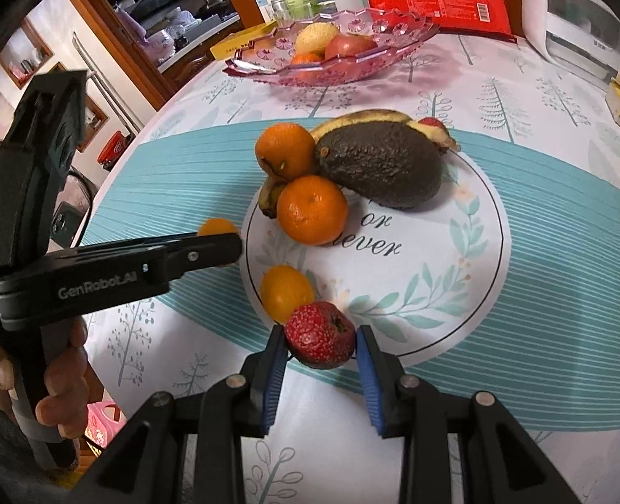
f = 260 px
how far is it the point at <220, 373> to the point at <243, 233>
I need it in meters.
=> ~0.111 meters.
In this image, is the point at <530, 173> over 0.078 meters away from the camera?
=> Yes.
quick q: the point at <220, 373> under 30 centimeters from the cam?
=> Yes.
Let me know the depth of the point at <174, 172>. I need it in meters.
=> ~0.296 meters.
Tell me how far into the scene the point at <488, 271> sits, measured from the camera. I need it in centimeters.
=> ~13.4 centimeters.
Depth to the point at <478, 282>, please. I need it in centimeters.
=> ~13.4 centimeters.
